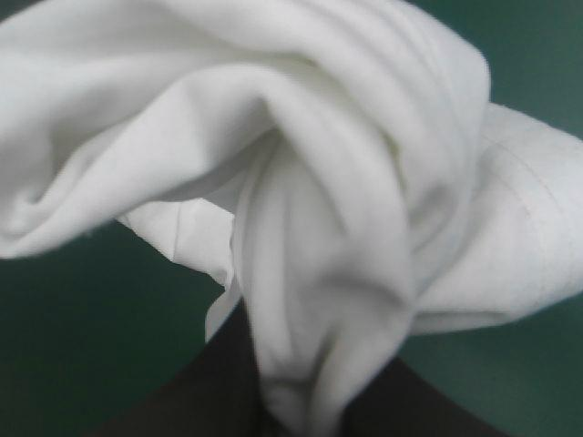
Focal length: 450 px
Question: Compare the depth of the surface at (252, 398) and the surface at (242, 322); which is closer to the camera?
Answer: the surface at (252, 398)

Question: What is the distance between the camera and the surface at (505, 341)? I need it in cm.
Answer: 22.7 cm

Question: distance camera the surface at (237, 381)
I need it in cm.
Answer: 7.4 cm

